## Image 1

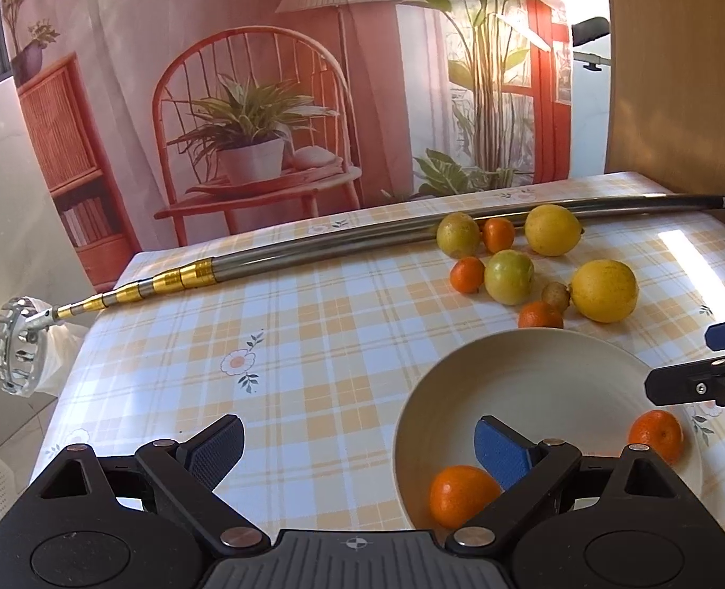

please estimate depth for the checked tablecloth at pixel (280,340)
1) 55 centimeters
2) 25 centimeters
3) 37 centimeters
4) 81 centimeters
3) 37 centimeters
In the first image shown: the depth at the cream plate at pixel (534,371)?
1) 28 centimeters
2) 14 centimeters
1) 28 centimeters
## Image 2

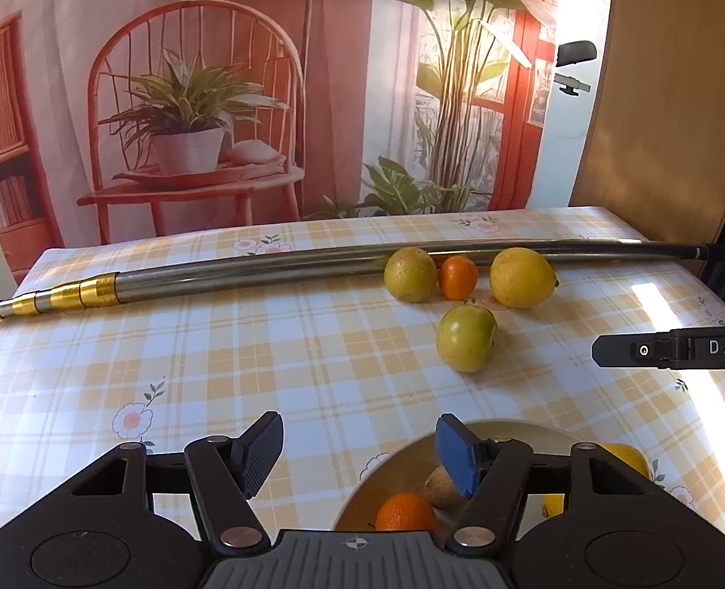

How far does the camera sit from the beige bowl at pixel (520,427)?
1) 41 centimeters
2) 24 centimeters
2) 24 centimeters
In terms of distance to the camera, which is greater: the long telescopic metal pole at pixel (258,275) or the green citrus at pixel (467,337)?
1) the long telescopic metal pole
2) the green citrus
1) the long telescopic metal pole
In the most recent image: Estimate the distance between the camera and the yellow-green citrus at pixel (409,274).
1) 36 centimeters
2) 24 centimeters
1) 36 centimeters
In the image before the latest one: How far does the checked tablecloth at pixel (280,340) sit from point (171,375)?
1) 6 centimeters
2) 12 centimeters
2) 12 centimeters
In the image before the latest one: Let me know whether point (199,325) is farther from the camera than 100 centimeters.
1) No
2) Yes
1) No
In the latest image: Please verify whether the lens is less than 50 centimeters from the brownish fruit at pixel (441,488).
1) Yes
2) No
1) Yes
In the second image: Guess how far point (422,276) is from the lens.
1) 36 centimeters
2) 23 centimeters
1) 36 centimeters
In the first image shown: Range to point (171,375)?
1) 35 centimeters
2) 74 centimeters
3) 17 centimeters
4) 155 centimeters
1) 35 centimeters
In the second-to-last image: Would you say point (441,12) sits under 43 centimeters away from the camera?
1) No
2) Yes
1) No
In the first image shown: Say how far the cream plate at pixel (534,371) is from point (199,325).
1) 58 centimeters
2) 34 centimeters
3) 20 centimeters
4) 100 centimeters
2) 34 centimeters
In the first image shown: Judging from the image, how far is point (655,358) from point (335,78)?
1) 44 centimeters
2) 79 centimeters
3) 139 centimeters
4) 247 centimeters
2) 79 centimeters
